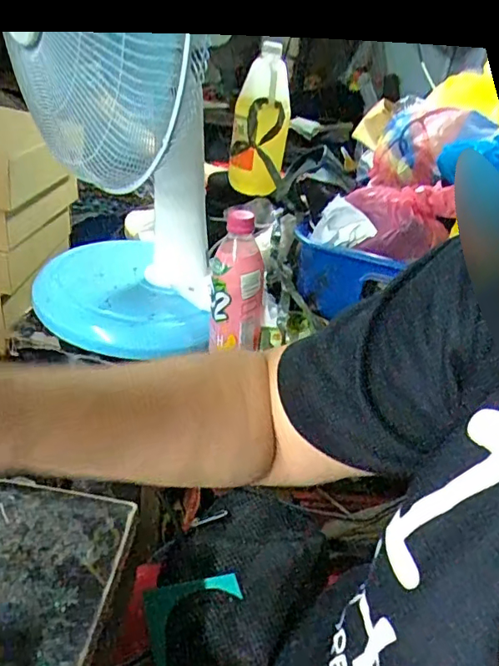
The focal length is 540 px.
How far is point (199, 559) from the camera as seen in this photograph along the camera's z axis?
45.5cm

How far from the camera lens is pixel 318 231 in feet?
2.286

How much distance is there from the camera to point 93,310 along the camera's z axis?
675mm

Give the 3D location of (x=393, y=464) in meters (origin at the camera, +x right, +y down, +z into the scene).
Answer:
(0.079, 0.071, 0.293)

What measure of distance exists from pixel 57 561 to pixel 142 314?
1.265ft

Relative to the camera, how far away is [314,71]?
1.654 meters

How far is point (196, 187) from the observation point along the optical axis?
2.331 feet

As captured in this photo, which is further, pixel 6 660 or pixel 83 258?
pixel 83 258

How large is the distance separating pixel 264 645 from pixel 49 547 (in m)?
0.175

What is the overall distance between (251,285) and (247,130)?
35.0 cm

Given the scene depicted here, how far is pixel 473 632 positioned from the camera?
0.215 m

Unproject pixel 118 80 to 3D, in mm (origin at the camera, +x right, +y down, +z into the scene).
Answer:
(-109, -211, 450)

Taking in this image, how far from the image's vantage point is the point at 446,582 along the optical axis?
0.734ft

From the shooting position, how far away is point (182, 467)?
0.978 feet

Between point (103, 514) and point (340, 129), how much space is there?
165.3cm

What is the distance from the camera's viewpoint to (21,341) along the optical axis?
0.680 metres

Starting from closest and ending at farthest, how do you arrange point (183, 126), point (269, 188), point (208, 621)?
point (208, 621) < point (183, 126) < point (269, 188)

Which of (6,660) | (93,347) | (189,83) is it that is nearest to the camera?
(6,660)

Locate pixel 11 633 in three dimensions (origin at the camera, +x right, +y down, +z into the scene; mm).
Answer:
(-132, 166, 299)

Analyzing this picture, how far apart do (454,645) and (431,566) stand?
0.099ft

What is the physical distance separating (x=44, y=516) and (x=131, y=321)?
34.3cm

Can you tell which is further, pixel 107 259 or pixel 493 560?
pixel 107 259

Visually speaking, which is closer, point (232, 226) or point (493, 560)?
point (493, 560)
